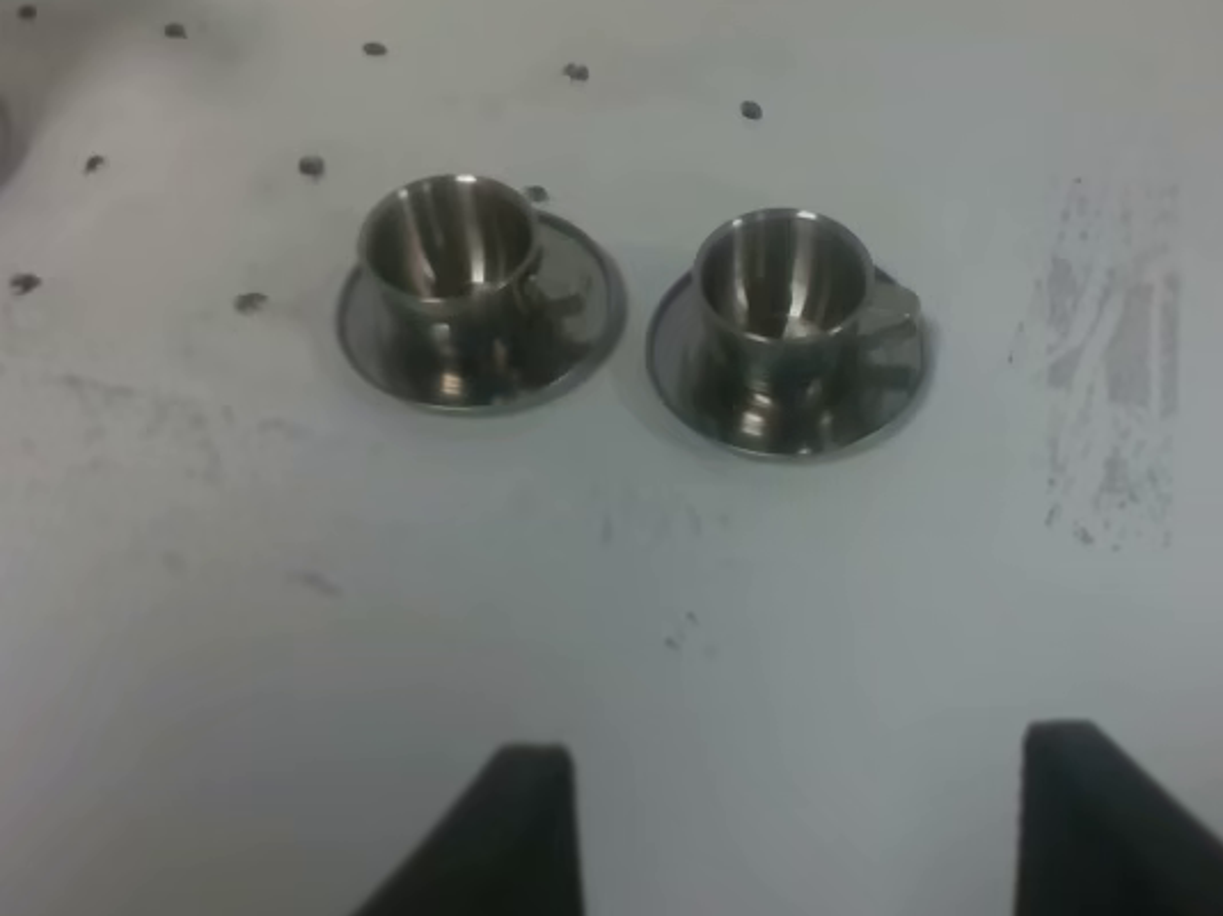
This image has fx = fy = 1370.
(1) Judging by the image, how wide do you think the cup @ x=791, y=298 is?
Solution: 6.0 cm
